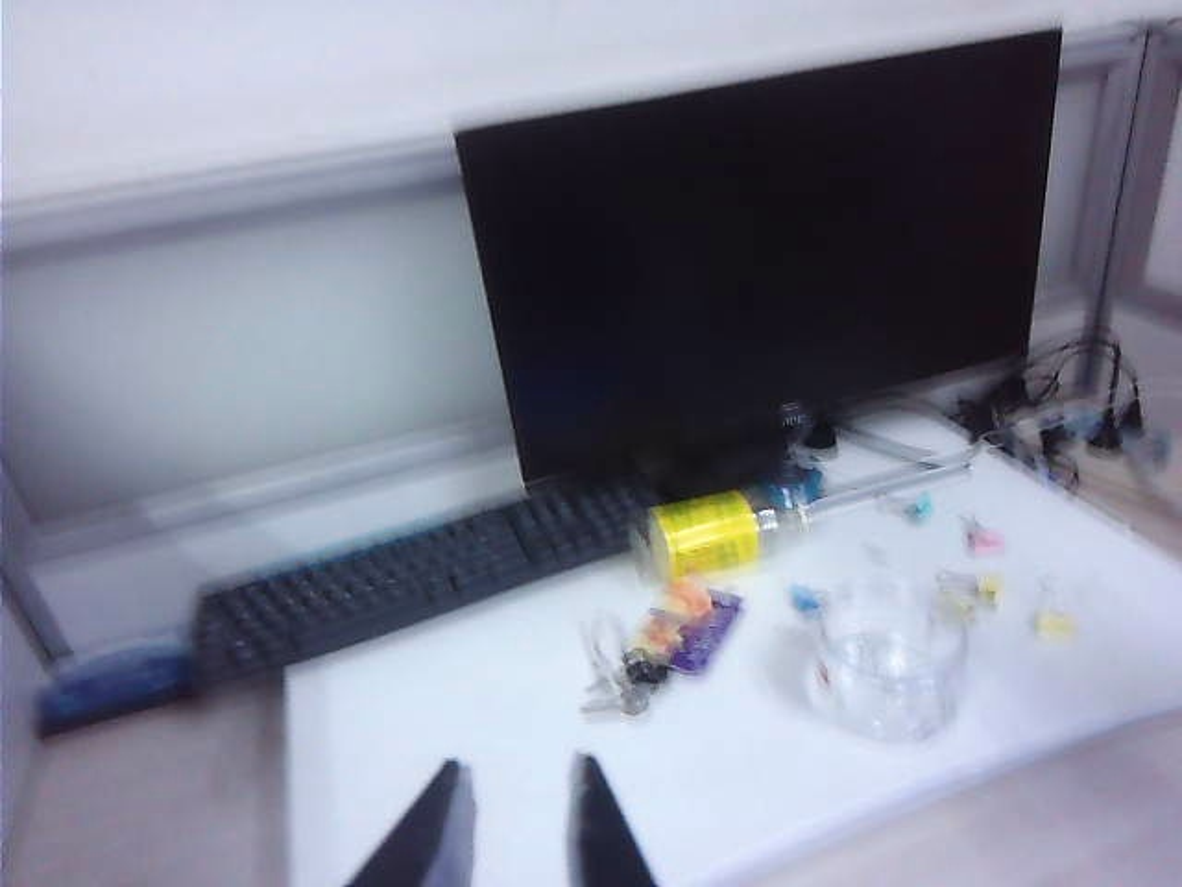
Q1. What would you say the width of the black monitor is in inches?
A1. ~12.2in

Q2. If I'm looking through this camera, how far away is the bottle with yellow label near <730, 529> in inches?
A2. ~29.0in

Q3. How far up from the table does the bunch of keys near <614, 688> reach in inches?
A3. ~0.6in

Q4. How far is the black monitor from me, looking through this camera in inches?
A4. ~28.1in

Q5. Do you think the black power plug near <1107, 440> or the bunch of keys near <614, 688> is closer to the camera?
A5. the bunch of keys

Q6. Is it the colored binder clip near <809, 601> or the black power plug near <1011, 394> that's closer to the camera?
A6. the colored binder clip

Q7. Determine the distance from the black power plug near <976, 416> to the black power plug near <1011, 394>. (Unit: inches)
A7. ~2.6in

